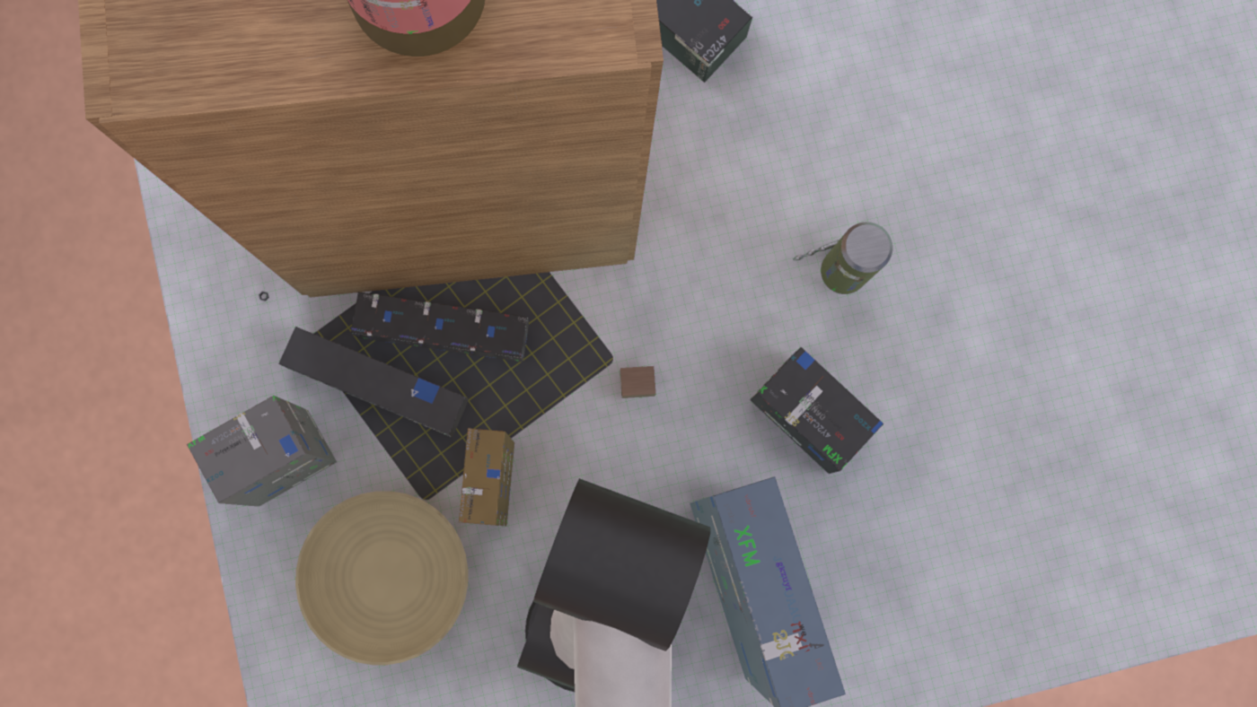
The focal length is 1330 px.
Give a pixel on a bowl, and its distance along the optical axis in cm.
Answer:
(382, 578), 142.6 cm

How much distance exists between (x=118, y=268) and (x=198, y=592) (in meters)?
0.600

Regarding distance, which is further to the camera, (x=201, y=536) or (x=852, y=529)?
(x=201, y=536)

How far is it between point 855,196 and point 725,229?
153 mm

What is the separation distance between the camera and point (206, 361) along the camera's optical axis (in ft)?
4.777

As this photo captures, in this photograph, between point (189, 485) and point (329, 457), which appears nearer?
point (329, 457)

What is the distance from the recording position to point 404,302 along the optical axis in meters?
1.429

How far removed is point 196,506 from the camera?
2343 mm

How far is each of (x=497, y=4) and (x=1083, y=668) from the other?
0.993 m

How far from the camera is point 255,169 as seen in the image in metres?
0.976

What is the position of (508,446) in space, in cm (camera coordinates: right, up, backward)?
(-12.3, -9.5, -135.9)

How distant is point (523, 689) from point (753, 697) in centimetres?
24.6

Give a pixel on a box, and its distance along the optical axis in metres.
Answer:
(816, 412), 1.395 metres

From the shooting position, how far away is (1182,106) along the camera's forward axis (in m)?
1.524

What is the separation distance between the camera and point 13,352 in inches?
93.33

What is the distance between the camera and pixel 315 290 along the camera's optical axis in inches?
56.37

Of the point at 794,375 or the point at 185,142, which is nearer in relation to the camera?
the point at 185,142

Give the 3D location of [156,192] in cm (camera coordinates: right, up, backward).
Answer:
(-52.6, 18.0, -148.0)

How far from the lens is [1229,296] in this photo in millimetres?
1496
